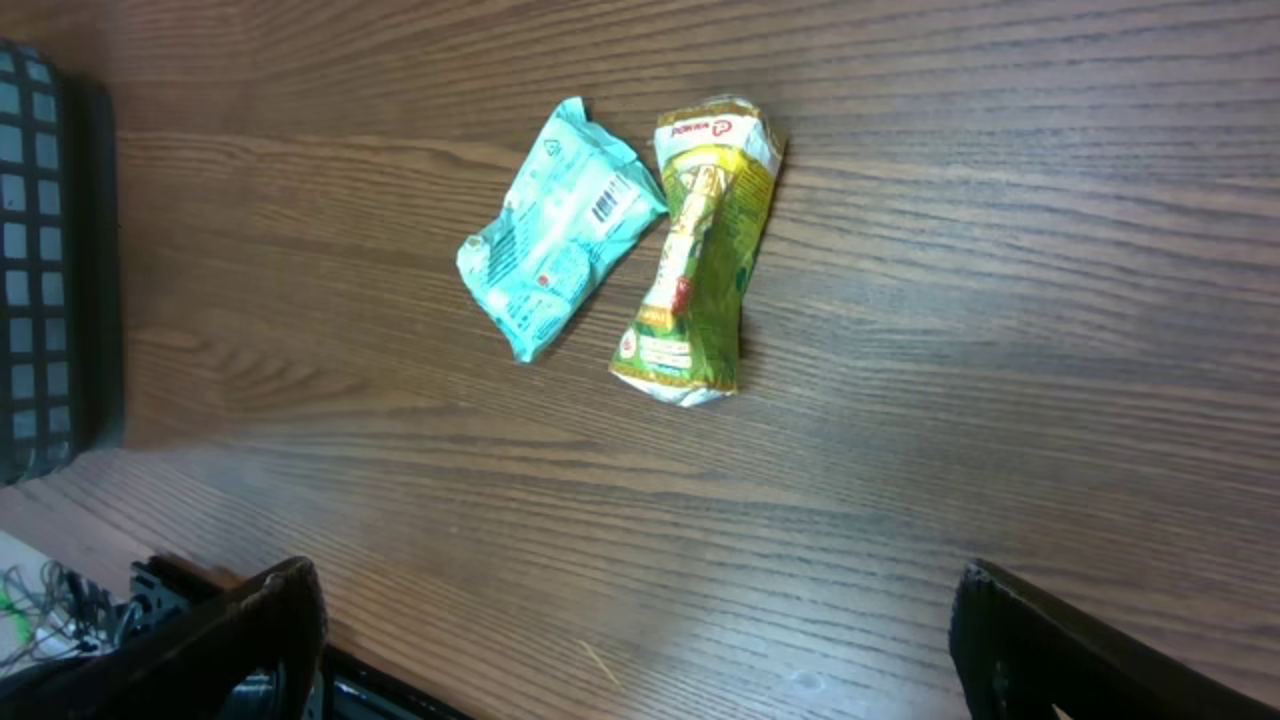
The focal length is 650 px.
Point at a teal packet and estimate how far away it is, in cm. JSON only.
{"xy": [585, 203], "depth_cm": 33.7}
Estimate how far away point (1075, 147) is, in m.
0.266
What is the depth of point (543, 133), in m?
0.349
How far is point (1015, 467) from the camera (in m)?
0.282
